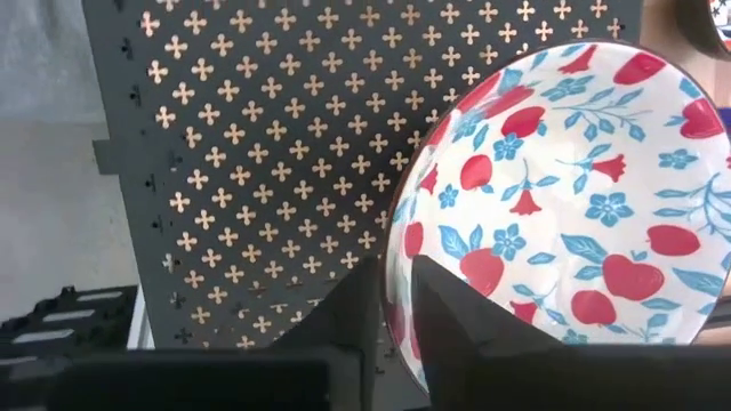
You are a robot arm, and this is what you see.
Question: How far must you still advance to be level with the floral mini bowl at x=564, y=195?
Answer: about 3.7 centimetres

